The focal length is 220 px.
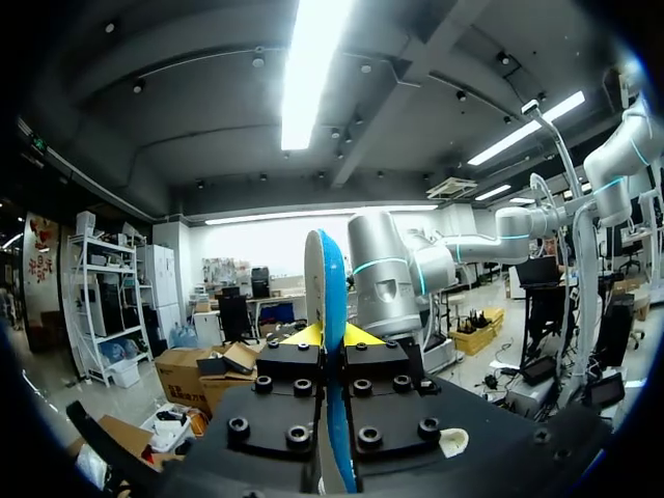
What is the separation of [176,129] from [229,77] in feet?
3.99

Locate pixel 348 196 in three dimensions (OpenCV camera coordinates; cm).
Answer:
(31.1, -104.5, 482.6)

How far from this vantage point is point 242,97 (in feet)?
6.95

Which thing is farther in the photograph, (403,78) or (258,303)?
(258,303)

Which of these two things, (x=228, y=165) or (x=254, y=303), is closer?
(x=228, y=165)

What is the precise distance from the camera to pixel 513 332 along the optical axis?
72.64 inches

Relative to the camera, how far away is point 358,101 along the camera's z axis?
100.31 inches

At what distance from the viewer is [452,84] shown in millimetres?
2113

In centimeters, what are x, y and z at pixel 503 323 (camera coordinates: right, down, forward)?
(236.0, 111.3, 222.6)

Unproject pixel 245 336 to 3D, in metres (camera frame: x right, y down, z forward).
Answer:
(-1.449, 1.526, 3.148)

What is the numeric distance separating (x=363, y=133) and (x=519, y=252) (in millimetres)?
2824

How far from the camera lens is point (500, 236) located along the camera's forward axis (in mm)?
553

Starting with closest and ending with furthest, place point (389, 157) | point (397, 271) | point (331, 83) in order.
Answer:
point (397, 271), point (331, 83), point (389, 157)

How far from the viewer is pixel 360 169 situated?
15.635 ft

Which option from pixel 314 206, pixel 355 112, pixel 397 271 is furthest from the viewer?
pixel 314 206

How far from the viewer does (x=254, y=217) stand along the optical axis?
15.376ft

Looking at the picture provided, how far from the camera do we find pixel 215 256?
4496mm

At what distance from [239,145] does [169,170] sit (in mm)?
1583

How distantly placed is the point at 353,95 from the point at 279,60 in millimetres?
1128

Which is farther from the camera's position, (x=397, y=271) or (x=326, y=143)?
(x=326, y=143)

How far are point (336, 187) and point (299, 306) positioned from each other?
2.72m

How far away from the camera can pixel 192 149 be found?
2832 mm

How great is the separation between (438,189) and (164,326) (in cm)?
623.1
